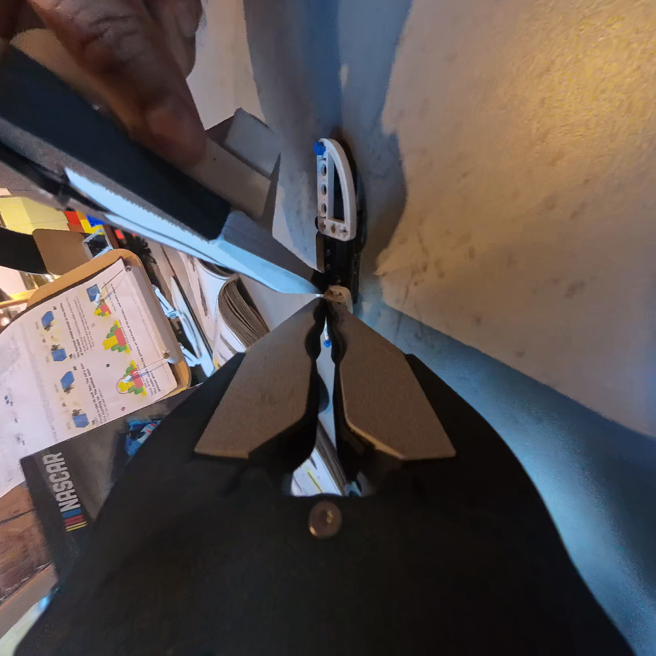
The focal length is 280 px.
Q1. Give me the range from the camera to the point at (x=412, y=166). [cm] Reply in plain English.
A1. From where the picture was taken, the point at (x=412, y=166) is about 10.3 cm away.

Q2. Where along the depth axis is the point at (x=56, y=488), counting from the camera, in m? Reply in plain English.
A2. In camera coordinates, the point at (x=56, y=488) has a depth of 0.329 m.

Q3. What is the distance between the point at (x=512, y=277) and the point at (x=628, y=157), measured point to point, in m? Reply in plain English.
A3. The estimated distance from the point at (x=628, y=157) to the point at (x=512, y=277) is 0.036 m.

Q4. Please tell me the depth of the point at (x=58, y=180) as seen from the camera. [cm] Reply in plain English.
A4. The distance between the lens and the point at (x=58, y=180) is 8.5 cm.

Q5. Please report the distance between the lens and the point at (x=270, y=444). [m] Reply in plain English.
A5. The estimated depth of the point at (x=270, y=444) from the camera is 0.066 m.

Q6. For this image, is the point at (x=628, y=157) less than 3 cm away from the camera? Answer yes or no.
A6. no

